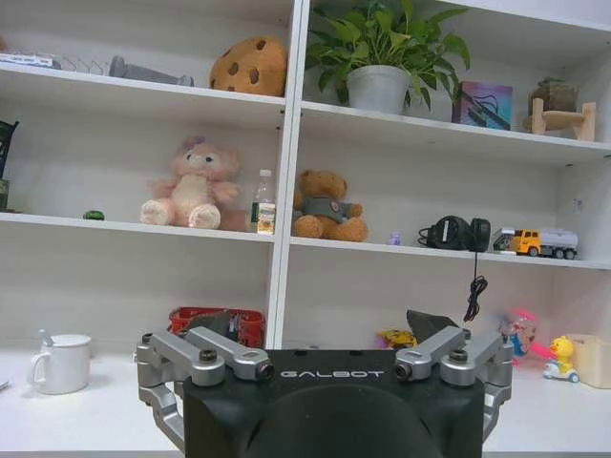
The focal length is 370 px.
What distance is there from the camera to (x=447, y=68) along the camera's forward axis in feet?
3.357

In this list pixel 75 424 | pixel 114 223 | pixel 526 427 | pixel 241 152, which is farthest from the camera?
pixel 241 152

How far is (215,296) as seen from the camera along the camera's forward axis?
1.135 metres

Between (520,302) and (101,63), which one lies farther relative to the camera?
(520,302)

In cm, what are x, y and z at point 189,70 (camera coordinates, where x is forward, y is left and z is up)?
(113.3, 34.0, 49.3)

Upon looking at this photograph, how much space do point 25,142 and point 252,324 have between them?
844mm

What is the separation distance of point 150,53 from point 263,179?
0.536 metres

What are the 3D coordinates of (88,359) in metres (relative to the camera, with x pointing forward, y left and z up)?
(0.767, 0.440, -0.265)

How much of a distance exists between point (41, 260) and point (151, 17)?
0.792 meters

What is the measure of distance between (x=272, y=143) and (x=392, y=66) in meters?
0.412

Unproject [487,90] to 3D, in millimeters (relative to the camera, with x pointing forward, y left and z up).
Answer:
(1102, -554, 422)

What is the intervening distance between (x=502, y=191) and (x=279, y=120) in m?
0.807

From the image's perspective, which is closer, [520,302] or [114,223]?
[114,223]

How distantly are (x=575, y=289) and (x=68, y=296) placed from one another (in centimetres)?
157.2

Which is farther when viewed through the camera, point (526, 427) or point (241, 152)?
point (241, 152)

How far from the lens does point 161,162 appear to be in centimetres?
112.1

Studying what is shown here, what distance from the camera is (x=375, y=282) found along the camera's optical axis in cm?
120.8

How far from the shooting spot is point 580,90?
1.221m

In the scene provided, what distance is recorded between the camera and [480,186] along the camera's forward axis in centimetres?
126.7

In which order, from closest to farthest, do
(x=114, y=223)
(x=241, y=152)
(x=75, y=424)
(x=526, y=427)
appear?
1. (x=75, y=424)
2. (x=526, y=427)
3. (x=114, y=223)
4. (x=241, y=152)

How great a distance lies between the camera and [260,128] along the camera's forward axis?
1.134 meters

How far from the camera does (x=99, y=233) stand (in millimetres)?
1091

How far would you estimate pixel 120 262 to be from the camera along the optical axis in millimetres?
1098
